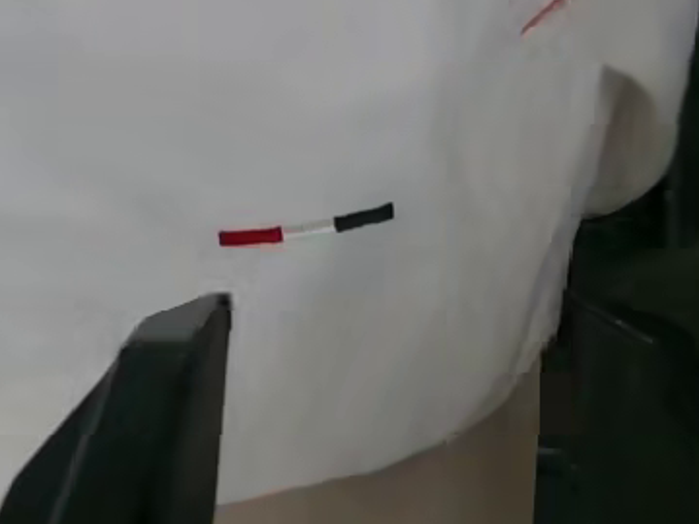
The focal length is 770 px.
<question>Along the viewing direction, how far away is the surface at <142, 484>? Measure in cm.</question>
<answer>About 6.2 cm</answer>
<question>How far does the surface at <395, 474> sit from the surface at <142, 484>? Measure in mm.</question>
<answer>About 82 mm</answer>
